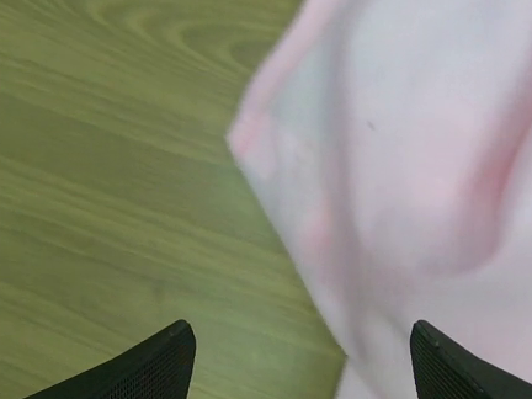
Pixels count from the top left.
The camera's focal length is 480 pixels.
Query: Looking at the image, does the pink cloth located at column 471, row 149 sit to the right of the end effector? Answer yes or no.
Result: yes
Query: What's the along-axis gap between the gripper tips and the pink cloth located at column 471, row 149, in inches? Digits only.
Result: 4.5
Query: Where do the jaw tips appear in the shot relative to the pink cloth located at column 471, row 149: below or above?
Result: below
